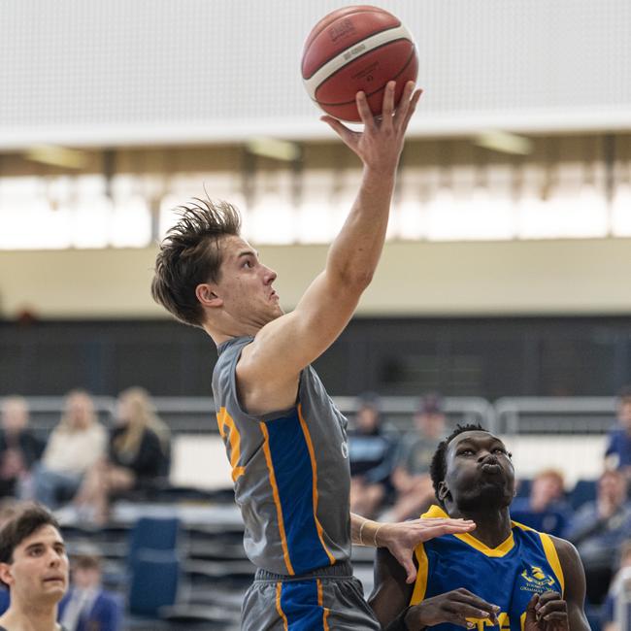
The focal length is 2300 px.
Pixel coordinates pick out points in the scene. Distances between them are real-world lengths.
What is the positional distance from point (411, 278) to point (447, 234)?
104cm

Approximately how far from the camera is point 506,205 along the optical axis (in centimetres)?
3147

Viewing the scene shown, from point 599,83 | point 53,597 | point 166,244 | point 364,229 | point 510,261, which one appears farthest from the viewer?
point 510,261

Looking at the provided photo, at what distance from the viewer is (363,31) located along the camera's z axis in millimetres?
6261

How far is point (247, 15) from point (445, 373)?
5.74 metres

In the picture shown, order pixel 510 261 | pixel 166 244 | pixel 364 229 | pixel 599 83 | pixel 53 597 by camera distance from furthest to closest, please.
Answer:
pixel 510 261 → pixel 599 83 → pixel 53 597 → pixel 166 244 → pixel 364 229

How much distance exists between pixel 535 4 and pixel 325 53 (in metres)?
20.9

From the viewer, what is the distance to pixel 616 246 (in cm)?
3099

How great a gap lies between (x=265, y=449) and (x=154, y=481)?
56.2 feet

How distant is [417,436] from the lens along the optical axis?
21.7 m

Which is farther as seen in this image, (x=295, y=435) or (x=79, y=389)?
(x=79, y=389)

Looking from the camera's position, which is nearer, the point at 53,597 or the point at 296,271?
the point at 53,597

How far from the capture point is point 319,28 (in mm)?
6439

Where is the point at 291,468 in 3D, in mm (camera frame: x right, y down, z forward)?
(-63, 407, 6123)

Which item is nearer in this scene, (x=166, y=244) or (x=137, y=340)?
(x=166, y=244)

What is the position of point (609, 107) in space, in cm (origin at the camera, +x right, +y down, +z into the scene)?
(342, -243, 2679)

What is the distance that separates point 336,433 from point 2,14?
24294 mm

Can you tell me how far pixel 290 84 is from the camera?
93.2ft

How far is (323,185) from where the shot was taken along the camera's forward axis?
3255cm

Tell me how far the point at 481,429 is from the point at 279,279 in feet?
83.4

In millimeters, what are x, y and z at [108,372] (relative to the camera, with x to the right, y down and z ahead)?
(-2887, 791, 32038)

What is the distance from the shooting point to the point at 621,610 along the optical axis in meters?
12.0

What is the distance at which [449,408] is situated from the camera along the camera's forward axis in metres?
26.0
